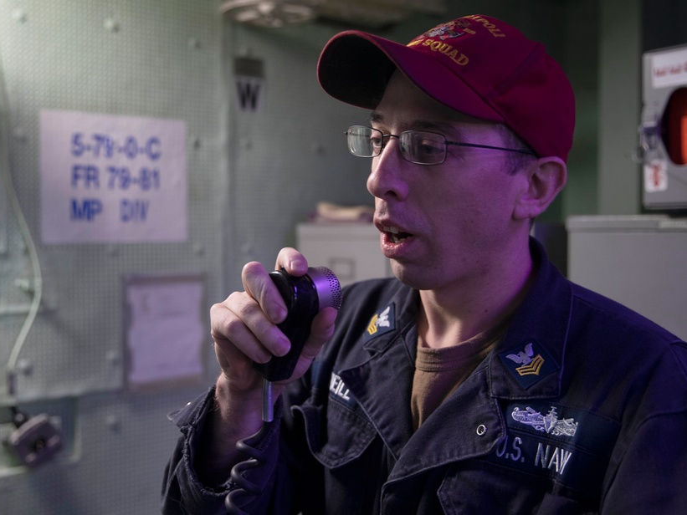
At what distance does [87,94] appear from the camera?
296cm

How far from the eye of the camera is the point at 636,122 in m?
3.60

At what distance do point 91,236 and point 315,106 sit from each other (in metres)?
1.39

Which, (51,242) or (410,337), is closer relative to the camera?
(410,337)

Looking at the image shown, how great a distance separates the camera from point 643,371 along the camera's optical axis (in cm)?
119

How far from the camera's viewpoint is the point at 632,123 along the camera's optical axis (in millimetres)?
3605

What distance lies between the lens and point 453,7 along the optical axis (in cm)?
409

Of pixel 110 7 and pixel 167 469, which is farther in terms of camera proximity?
pixel 110 7

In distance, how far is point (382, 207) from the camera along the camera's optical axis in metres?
1.43

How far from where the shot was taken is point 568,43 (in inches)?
183

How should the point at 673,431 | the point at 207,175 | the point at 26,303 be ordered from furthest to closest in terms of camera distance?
the point at 207,175, the point at 26,303, the point at 673,431

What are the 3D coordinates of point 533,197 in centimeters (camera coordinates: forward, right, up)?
(149, 41, 13)

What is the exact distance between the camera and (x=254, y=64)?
344 cm

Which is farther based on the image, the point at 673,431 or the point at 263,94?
the point at 263,94

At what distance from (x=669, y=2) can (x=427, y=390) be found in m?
3.22

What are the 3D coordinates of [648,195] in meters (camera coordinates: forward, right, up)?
(2.36, 1.04, 0.21)

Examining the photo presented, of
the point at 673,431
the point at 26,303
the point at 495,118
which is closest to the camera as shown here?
the point at 673,431

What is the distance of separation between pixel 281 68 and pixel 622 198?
1.91m

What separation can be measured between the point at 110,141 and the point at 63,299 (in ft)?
2.42

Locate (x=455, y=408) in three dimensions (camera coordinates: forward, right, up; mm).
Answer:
(1305, 214, -289)

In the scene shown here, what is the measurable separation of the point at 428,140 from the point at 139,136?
2.09 meters

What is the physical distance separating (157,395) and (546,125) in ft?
7.73

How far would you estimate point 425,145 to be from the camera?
139cm
